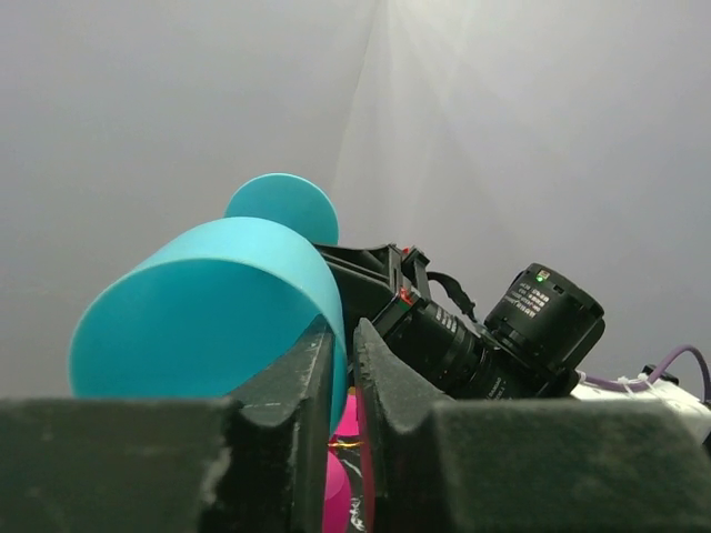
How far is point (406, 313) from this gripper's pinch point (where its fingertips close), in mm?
104

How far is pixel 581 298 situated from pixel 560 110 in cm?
57.0

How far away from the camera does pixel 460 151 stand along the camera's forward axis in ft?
2.77

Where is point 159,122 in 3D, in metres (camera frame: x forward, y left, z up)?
(0.705, 0.306, 0.239)

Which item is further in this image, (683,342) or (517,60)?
(517,60)

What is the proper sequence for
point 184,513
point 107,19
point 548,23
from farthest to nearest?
point 548,23
point 107,19
point 184,513

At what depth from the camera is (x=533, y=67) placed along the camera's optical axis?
0.74 meters

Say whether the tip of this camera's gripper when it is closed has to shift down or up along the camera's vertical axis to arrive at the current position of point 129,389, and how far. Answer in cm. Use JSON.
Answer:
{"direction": "down", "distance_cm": 1.9}

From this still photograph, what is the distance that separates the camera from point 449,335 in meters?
0.27

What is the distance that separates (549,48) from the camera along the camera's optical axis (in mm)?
716

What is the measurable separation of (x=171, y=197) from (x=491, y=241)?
59.6cm

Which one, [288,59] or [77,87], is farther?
[288,59]

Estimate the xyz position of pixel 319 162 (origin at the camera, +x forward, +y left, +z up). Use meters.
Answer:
(1.018, 0.065, 0.249)

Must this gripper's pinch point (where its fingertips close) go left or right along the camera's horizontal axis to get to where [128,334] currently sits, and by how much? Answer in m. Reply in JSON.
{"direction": "left", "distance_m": 0.067}

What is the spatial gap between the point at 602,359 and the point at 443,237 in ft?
1.18

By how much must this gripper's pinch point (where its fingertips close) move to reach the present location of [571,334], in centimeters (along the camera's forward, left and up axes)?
(12.3, -14.3, -2.2)

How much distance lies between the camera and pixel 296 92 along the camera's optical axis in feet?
2.91

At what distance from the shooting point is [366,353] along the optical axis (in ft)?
0.37

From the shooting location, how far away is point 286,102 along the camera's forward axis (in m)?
0.88

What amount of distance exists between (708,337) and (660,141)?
11.78 inches

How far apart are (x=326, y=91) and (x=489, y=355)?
2.666 feet

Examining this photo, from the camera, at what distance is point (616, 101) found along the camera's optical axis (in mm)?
667

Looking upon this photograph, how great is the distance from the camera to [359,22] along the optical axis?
93.8 cm

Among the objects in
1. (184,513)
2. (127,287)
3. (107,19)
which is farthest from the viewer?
(107,19)

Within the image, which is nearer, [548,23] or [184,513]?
[184,513]

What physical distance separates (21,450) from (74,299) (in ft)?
2.63

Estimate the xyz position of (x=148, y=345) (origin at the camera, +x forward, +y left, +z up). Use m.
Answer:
(0.140, 0.064, -0.025)
